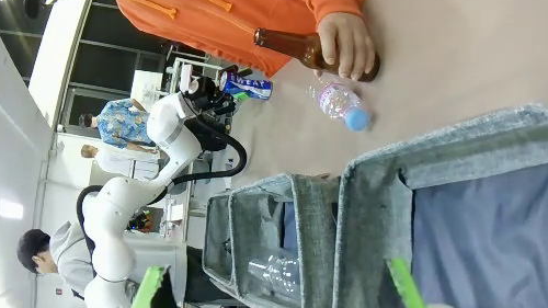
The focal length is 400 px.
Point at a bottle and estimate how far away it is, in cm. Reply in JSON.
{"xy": [338, 101], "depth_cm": 59.6}
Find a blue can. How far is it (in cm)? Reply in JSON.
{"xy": [260, 89], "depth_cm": 102.1}
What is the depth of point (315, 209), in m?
0.544
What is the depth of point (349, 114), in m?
0.562
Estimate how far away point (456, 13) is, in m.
0.426
